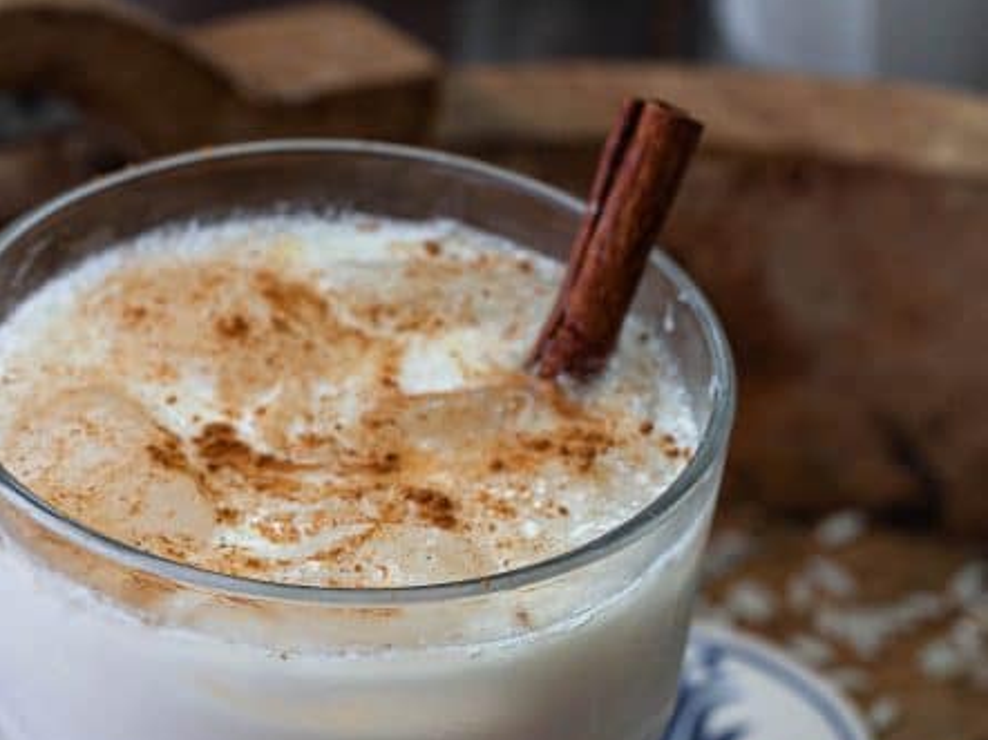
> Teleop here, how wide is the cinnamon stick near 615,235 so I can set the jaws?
0.8 cm.
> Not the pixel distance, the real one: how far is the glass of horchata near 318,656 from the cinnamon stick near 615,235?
6.9 cm.
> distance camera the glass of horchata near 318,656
45.2 cm.
